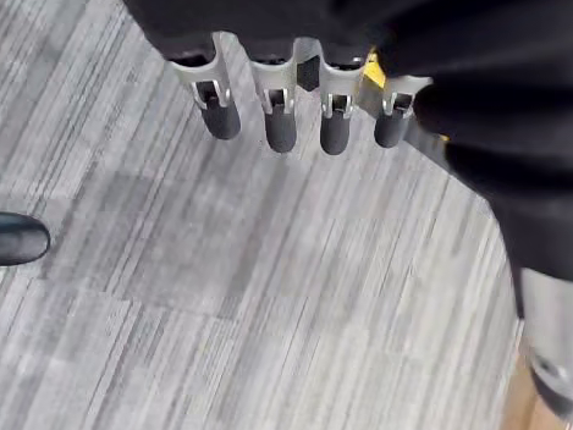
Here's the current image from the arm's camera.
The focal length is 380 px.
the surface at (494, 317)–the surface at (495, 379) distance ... 21.7 centimetres.
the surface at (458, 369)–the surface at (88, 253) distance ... 98.8 centimetres.
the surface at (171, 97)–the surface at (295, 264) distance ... 36.6 centimetres.
